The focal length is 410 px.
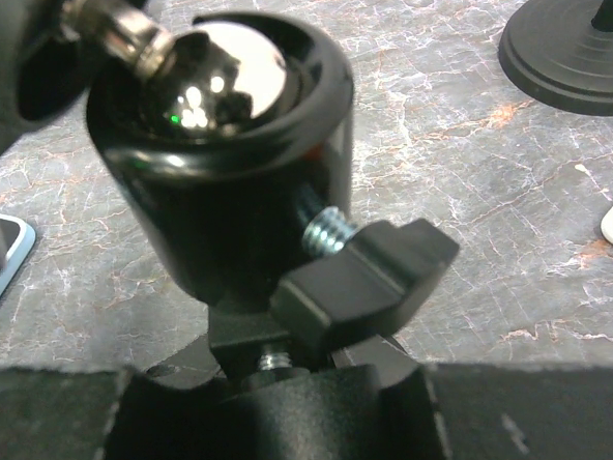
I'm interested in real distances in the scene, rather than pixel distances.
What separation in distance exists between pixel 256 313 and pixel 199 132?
44 millimetres

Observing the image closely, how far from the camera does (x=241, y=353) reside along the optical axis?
0.084m

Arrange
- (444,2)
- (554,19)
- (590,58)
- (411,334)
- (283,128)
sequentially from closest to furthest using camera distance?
(283,128), (411,334), (590,58), (554,19), (444,2)

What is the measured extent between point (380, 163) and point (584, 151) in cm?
11.7

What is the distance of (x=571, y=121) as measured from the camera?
25.0 centimetres

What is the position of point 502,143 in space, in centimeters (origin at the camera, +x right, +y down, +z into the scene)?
(11.9, -5.2, 24.8)

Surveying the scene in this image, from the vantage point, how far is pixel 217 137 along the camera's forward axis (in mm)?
63

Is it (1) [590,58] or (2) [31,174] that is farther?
(2) [31,174]

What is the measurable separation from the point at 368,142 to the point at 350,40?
10.4 centimetres

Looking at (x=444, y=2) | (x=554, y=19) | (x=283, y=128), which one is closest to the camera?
(x=283, y=128)

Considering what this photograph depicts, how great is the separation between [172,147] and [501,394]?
54 mm

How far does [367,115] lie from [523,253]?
0.426 feet

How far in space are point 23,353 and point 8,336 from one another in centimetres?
1.7

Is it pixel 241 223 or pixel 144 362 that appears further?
pixel 144 362

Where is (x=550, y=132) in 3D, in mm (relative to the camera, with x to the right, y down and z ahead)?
(148, -59, 248)

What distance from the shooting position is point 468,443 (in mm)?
30

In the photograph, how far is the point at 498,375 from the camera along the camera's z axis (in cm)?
3.4

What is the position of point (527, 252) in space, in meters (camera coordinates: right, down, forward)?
(0.115, 0.012, 0.212)

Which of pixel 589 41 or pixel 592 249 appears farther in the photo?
pixel 589 41

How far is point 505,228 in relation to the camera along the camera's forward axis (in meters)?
0.220

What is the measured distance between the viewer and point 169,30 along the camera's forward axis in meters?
0.352

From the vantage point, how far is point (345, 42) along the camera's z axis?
0.313m

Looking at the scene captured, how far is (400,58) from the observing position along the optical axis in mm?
297
